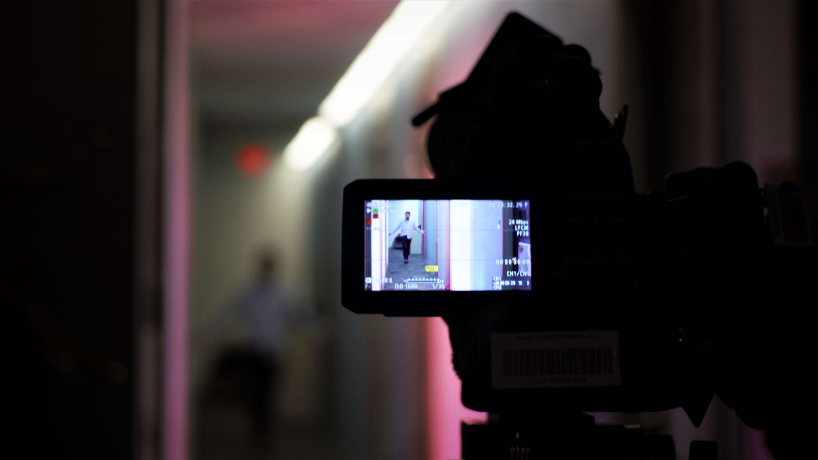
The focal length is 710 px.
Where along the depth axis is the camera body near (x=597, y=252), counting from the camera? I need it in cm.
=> 32 cm
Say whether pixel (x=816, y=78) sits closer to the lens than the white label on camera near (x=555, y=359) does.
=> no
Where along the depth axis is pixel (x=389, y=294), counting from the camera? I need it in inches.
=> 13 in
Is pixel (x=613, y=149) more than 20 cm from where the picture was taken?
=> yes
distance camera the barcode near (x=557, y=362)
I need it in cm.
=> 32 cm
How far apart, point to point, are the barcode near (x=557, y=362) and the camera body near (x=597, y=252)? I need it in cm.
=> 5 cm
